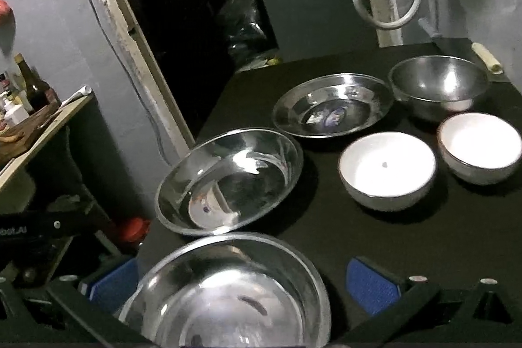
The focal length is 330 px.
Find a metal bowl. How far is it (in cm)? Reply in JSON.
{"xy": [229, 181], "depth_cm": 37.9}
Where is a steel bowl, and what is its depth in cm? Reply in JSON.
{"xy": [332, 105], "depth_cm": 43.0}
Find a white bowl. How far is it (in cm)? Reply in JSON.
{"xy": [386, 170], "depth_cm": 29.6}
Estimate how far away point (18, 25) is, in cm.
88.2
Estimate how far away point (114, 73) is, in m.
0.97
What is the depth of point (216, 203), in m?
0.35
